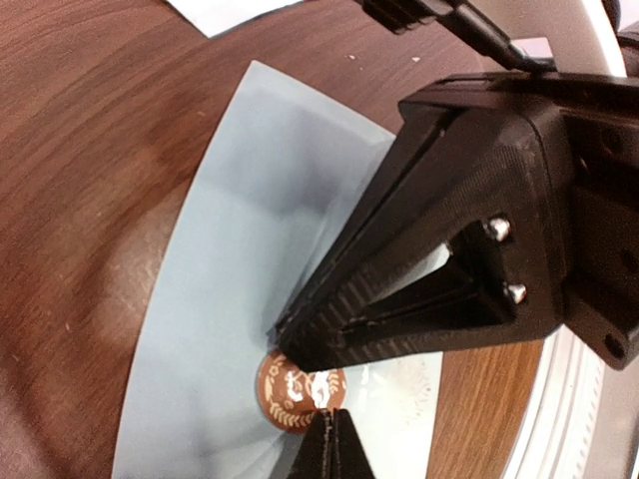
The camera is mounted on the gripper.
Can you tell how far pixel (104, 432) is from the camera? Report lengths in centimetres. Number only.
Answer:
6.6
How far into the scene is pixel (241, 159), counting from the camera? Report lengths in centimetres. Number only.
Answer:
10.9
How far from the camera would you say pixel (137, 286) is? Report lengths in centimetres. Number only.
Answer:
8.2
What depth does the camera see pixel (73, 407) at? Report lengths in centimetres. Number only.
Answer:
6.4
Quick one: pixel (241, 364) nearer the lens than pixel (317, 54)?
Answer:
yes
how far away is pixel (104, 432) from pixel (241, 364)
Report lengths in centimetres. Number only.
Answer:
4.4
